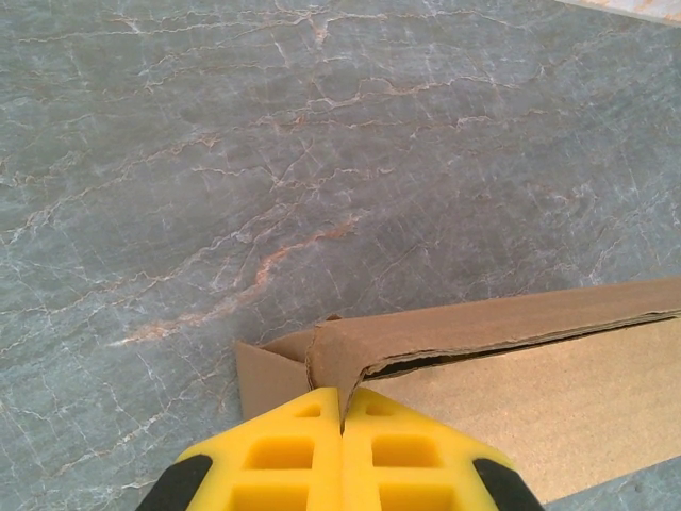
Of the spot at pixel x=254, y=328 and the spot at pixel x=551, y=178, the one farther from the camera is the spot at pixel x=551, y=178.
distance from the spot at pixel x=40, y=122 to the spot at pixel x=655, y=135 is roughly 56.4cm
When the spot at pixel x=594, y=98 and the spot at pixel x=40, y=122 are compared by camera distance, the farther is the spot at pixel x=594, y=98.
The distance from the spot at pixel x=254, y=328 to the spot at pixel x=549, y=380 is 18.1cm.
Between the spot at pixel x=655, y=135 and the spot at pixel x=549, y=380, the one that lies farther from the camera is the spot at pixel x=655, y=135.
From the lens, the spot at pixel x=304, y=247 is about 29.3cm away.
